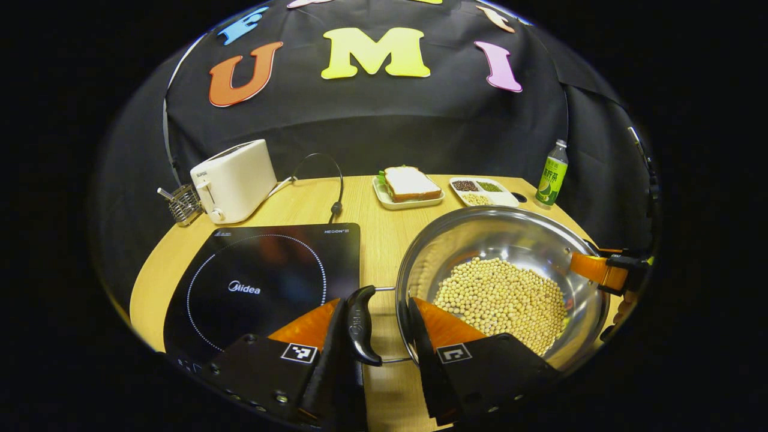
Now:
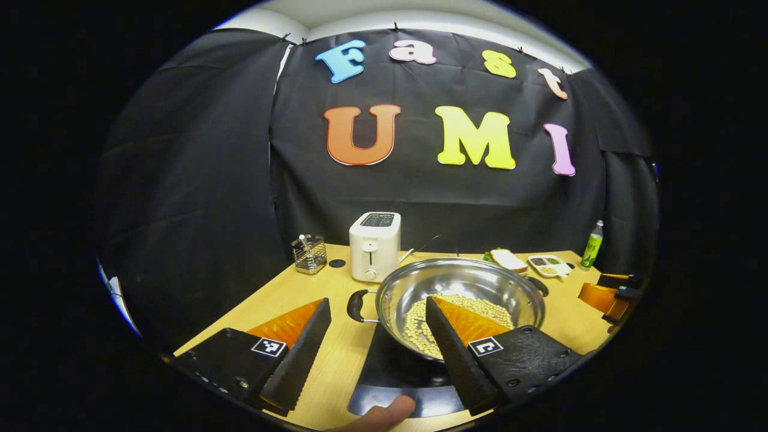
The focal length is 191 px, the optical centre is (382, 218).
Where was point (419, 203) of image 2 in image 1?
[303, 124]
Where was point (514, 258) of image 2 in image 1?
[424, 180]
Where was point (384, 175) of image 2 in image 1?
[264, 106]
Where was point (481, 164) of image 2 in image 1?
[380, 73]
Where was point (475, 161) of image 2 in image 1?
[371, 70]
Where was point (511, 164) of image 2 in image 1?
[424, 72]
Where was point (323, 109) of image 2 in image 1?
[210, 68]
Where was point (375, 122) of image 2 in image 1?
[255, 60]
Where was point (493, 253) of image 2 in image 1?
[389, 172]
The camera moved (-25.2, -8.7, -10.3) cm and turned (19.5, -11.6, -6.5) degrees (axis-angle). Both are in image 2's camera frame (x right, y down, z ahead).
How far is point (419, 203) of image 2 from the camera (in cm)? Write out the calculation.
In image 1: (303, 124)
Lens distortion: too large to triangulate
Depth ≈ 71.8 cm
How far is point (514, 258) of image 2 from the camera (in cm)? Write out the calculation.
In image 1: (424, 180)
Lens distortion: too large to triangulate
Depth ≈ 49.5 cm
